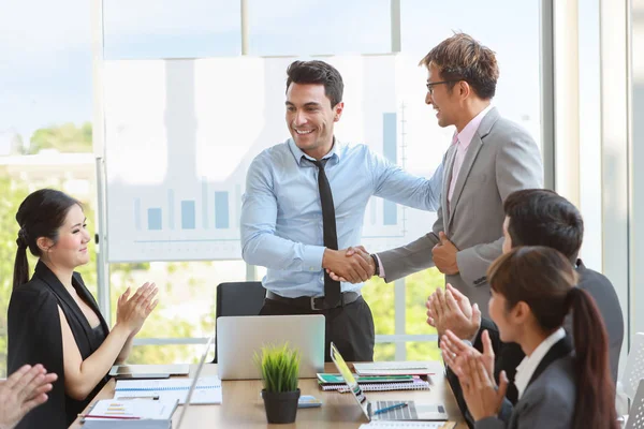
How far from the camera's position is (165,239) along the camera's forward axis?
512 cm

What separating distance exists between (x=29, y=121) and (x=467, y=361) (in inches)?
155

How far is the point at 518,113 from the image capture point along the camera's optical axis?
5324 millimetres

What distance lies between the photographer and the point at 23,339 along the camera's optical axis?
3092 millimetres

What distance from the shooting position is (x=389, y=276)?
404 centimetres

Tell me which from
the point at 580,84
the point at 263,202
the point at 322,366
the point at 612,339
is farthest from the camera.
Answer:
the point at 580,84

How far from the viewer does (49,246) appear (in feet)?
11.0

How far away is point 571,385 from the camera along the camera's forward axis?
202 centimetres

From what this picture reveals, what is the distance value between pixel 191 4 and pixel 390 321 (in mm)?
2336

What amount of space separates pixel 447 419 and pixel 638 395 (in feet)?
1.79

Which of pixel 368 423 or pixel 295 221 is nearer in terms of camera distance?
pixel 368 423

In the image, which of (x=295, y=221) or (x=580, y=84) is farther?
(x=580, y=84)

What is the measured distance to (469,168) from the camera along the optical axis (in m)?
3.47

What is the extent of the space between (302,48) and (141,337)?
2.08m

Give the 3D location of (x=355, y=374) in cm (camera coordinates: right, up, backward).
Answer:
(12, -58, -313)

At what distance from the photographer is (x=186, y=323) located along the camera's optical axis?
5.49 m

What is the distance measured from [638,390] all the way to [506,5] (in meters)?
3.50

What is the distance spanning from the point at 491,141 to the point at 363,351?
113 centimetres

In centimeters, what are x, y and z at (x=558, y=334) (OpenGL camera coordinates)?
(59, -30, -214)

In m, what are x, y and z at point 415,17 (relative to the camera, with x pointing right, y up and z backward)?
(0.58, 1.21, -5.32)

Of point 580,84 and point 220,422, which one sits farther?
point 580,84

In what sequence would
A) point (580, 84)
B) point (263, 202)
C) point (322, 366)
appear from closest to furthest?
point (322, 366)
point (263, 202)
point (580, 84)

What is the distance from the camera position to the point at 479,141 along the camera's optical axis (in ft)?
11.4
